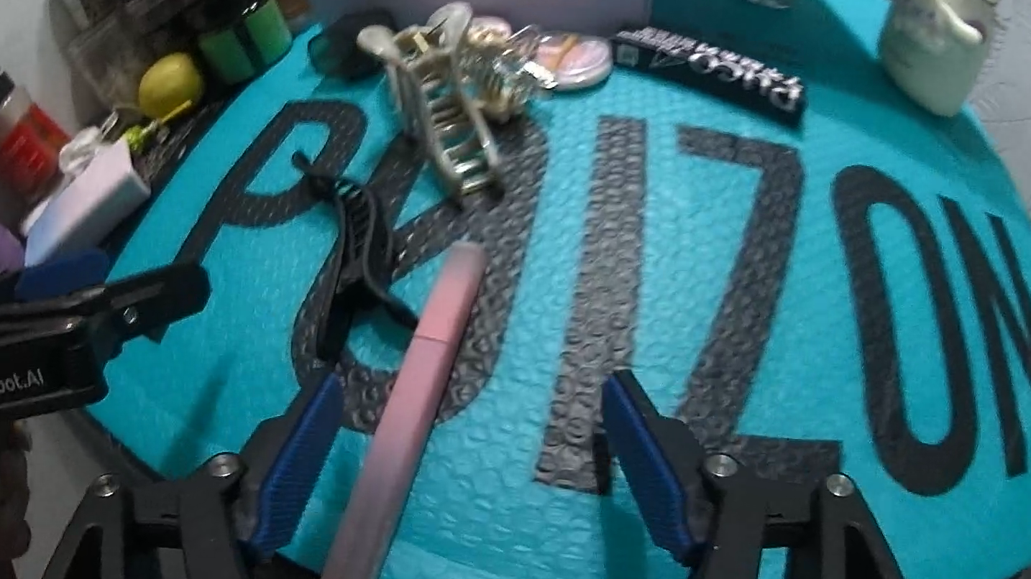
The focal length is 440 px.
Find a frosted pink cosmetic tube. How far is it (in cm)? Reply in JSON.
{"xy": [359, 548], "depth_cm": 10.5}
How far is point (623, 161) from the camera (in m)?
0.19
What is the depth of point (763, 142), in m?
0.18
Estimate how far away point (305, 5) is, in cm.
31.8
